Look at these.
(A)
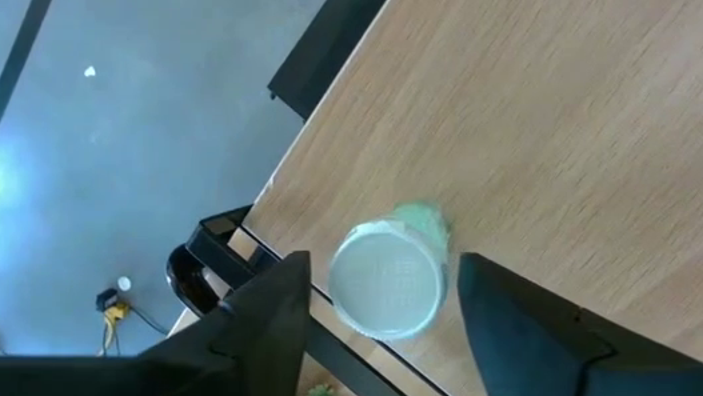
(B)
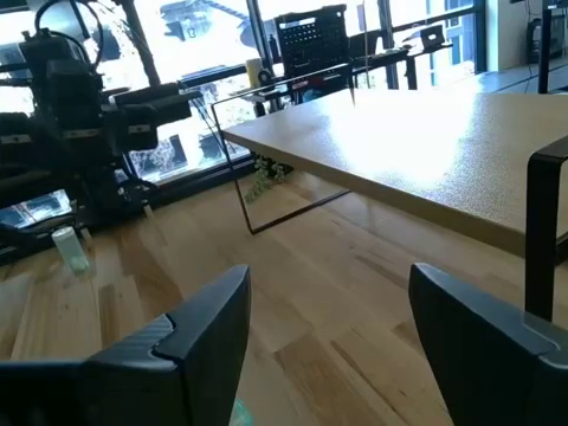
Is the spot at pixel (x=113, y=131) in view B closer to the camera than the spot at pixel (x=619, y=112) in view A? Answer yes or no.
No
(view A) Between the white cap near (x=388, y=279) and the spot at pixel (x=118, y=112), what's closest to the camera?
white cap near (x=388, y=279)
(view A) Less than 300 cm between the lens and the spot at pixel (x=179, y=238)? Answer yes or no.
Yes
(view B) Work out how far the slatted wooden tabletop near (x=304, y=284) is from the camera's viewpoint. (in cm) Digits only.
40
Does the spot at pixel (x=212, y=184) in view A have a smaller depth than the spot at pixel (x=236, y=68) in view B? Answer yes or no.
Yes
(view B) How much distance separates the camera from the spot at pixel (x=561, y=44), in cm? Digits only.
432
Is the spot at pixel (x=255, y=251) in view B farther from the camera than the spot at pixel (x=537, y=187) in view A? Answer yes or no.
Yes
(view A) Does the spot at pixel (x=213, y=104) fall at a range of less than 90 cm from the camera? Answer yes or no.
No
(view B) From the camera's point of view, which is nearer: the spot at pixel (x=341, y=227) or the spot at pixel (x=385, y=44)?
spot at pixel (x=341, y=227)
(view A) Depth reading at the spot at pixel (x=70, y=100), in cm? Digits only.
134
